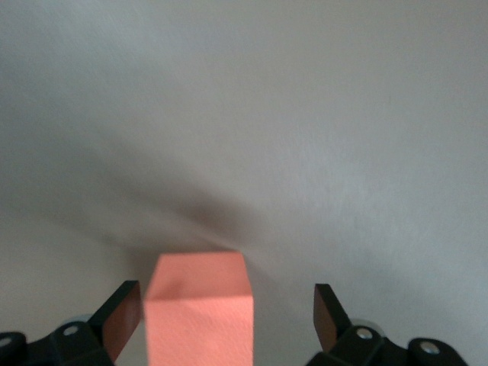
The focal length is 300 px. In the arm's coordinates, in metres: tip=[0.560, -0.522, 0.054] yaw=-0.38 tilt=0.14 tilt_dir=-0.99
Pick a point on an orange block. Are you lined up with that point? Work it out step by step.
Orange block: at (200, 306)
Spot straight below the gripper: (227, 298)
Offset right in the picture ≈ -0.014 m
Offset up in the picture ≈ -0.001 m
Picture right, in the arm's axes = (cos(yaw), sin(yaw)) = (cos(-0.38), sin(-0.38)) = (0.929, -0.371)
Picture up, in the arm's axes = (-sin(yaw), cos(yaw)) = (0.371, 0.929)
Move = offset right × picture right + offset up × picture up = -0.014 × (0.929, -0.371) + (-0.001) × (0.371, 0.929) = (-0.013, 0.004) m
New position = tip + move = (0.560, -0.522) + (-0.013, 0.004) = (0.547, -0.518) m
Length of the move = √((-0.013)² + 0.004²) = 0.014 m
Lined up (within 0.02 m)? 0.014 < 0.02, so yes
